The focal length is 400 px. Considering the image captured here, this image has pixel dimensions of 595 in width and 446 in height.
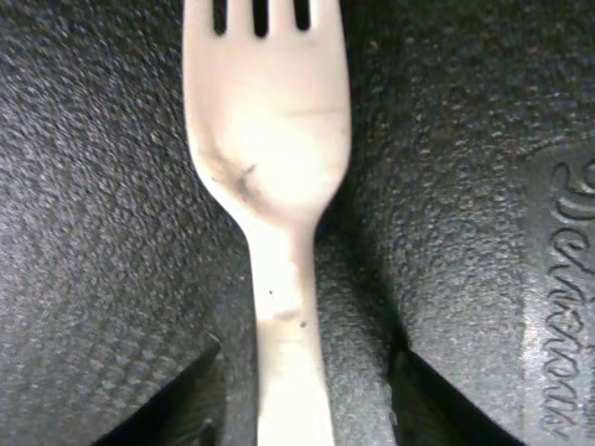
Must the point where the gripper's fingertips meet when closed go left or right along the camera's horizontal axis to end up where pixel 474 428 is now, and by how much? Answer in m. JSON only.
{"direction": "right", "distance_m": 0.024}

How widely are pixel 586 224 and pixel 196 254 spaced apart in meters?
0.078

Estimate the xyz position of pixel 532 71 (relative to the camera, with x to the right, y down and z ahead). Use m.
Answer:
(0.041, -0.026, 0.068)

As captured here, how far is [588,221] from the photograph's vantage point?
3.02 inches

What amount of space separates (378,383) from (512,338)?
0.104 ft

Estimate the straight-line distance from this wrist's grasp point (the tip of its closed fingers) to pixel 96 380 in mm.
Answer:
51

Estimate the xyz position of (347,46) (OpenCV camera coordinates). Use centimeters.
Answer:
(0.9, -3.0, 6.8)

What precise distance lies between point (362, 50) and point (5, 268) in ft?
0.282

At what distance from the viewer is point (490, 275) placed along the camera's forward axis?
0.082 metres

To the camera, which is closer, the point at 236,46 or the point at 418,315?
the point at 236,46

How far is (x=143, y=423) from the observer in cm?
6.1

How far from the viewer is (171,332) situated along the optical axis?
0.091m

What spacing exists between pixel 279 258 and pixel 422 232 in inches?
1.13

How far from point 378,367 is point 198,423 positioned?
4.1cm

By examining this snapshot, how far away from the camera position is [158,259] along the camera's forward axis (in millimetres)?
85

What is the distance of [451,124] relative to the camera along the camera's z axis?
72 mm

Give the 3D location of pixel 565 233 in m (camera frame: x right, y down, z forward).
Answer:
(0.053, 0.002, 0.078)

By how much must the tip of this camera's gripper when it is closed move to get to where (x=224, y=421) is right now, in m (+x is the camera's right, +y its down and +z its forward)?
(-0.020, 0.015, 0.005)

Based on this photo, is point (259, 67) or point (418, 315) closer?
point (259, 67)

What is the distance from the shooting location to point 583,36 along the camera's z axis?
66 mm

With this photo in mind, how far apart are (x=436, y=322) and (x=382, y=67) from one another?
5.4 centimetres

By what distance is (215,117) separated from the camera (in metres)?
0.068

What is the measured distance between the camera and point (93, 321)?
0.091m
